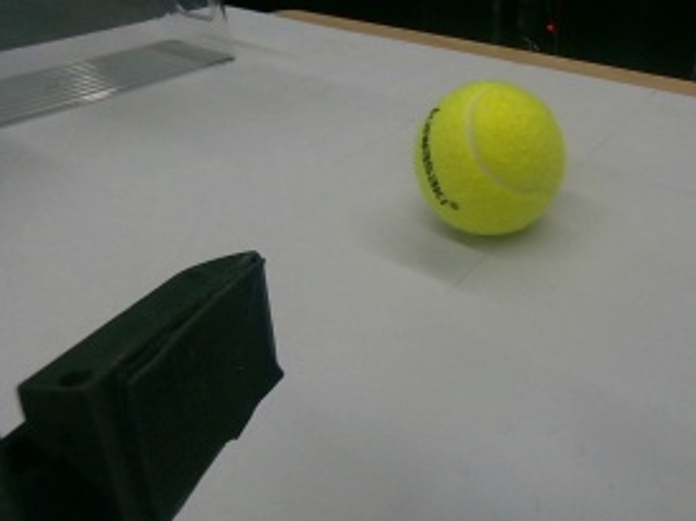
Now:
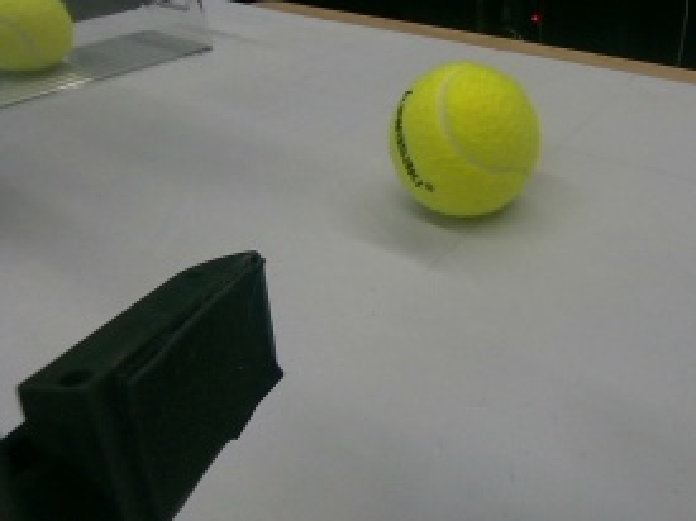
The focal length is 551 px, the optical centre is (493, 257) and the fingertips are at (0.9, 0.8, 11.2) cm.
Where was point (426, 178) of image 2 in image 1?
[451, 196]
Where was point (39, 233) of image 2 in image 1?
[62, 241]
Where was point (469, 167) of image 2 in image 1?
[495, 187]
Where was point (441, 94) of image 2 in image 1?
[470, 114]
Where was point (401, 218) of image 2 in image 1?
[424, 236]
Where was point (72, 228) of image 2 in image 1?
[94, 235]
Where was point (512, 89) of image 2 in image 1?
[540, 110]
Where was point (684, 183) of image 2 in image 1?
out of view
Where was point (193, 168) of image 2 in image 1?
[215, 179]
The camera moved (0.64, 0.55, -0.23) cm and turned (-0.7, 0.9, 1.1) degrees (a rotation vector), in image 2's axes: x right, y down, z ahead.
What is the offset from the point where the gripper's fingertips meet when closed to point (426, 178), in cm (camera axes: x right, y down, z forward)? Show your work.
Match in image 1: (451, 196)
Lens distortion: small
With the camera's turn undone = (451, 196) rotated by (0.7, -0.9, -1.1) degrees = (441, 190)
Disparity in x = 441 - 426 = 15 px
Pixels from centre = 441 - 493 = -52 px
Depth = (focal length * move right - pixels from centre * move ahead) / disparity = (551 * 0.64 - (-52) * (-0.23)) / 15 = (352.64 - 11.96) / 15 = 340.68 / 15 = 22.7 cm
Right of the camera = (x - centre x) * depth / focal length = (426 - 493) * 22.7 / 551 = -2.8 cm
Down from the camera = (y - centre y) * depth / focal length = (178 - 257) * 22.7 / 551 = -3.3 cm
Offset = (right, down, depth) - fingertips = (-2.8, -3.3, 22.7) - (0.9, 0.8, 11.2) = (-3.7, -4.1, 11.5) cm
If I closed now, would that point be between the fingertips? no
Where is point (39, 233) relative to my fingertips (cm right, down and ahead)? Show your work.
Match in image 1: (62, 241)
Lens distortion: small
With the camera's turn undone = (62, 241) rotated by (0.7, -0.9, -1.1) degrees = (47, 242)
Disparity in y = 242 - 233 = 9 px, too small to triangulate
Estimated depth: about 24.0 cm
Right of the camera: about -20.0 cm
Down from the camera: about -1.0 cm
Offset = (right, down, depth) - fingertips = (-20.0, -1.0, 24.0) - (0.9, 0.8, 11.2) = (-20.9, -1.8, 12.8) cm
If I closed now, would that point be between the fingertips? no
